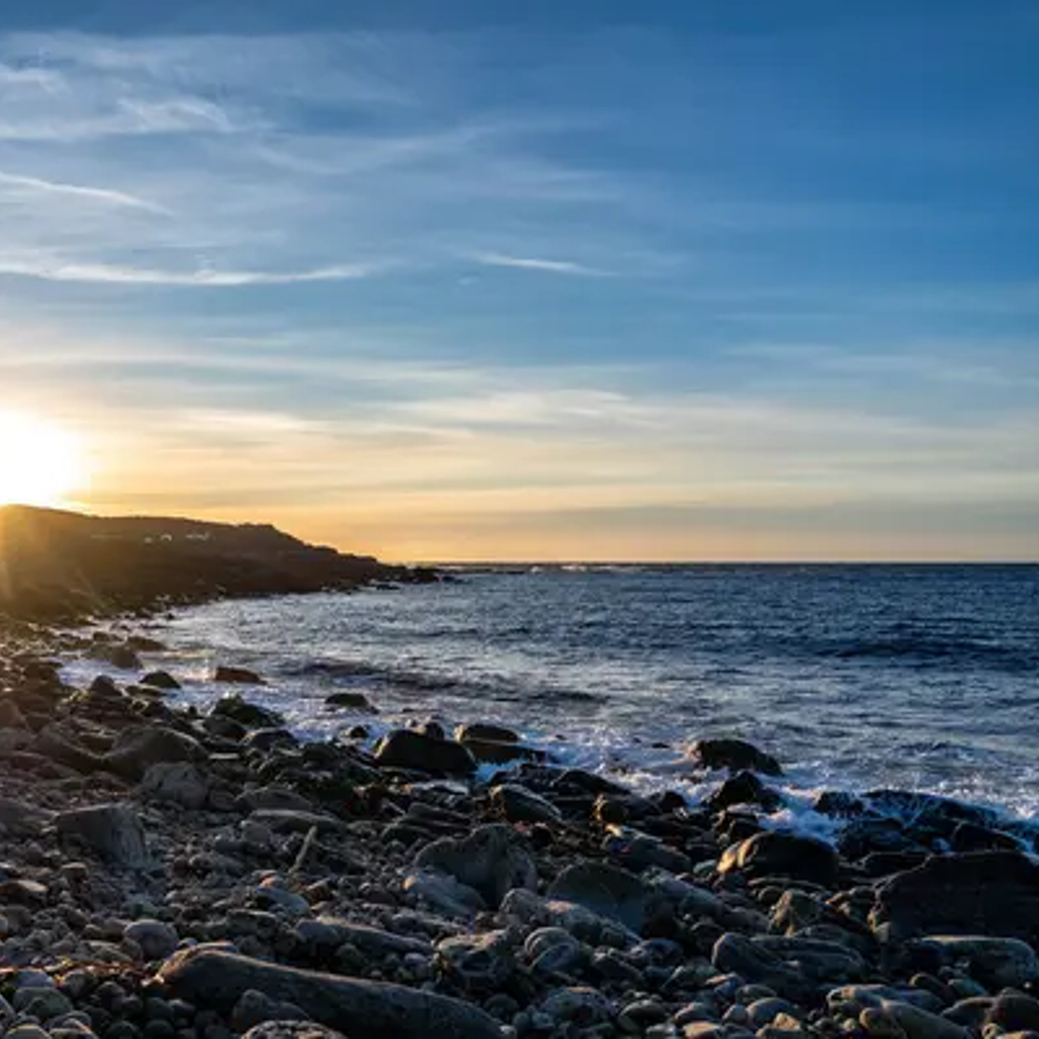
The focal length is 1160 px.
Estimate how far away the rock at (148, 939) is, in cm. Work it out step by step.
Edge pixels: (123, 938), (179, 938)
True span ≈ 28.9 cm
Span in pixels = 179 - 123 = 56 px
Distance = focal length × true span / span in pixels = 1160 × 28.9 / 56 = 598.6 cm
